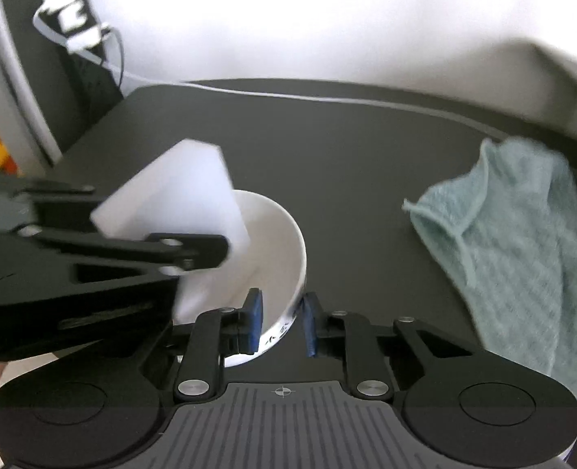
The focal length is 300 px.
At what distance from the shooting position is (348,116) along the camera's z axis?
359 millimetres

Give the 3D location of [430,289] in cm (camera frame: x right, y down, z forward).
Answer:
(10.6, 4.1, 20.6)

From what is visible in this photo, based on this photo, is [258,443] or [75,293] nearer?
[258,443]

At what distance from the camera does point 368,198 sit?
10.56 inches

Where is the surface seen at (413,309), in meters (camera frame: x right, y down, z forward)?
(0.089, 0.053, 0.199)

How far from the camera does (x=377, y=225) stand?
24.8cm

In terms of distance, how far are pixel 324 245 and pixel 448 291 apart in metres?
0.10

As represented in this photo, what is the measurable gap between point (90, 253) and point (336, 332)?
9.3cm

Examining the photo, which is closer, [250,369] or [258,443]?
[258,443]

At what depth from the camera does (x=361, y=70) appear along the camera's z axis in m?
0.41

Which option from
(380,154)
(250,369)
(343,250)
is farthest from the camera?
(380,154)

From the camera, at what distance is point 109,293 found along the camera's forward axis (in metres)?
0.08

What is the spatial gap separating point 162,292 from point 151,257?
0.75 inches

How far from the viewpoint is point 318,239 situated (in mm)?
245

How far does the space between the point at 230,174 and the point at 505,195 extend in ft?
0.93

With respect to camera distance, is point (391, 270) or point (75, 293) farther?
point (391, 270)

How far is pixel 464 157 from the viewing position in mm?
296

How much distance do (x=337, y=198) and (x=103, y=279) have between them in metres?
0.22

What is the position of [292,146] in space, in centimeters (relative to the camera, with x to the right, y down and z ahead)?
(0.4, -9.8, 32.7)

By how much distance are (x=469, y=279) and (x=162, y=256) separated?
0.621 feet

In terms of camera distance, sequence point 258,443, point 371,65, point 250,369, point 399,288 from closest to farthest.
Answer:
1. point 258,443
2. point 250,369
3. point 399,288
4. point 371,65

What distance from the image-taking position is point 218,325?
8.8 cm

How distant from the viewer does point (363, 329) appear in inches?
3.40
